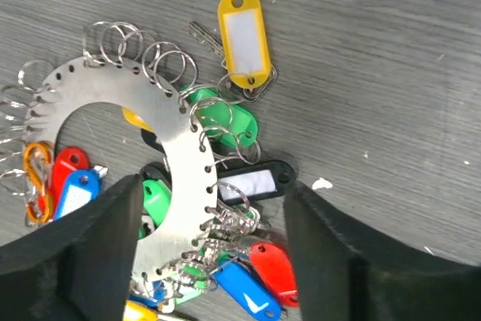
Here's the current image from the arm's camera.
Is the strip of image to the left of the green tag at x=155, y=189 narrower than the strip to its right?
yes
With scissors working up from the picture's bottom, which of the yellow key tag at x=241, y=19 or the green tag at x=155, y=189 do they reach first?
the green tag
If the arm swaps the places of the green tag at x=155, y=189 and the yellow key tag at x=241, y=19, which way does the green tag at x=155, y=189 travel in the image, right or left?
right
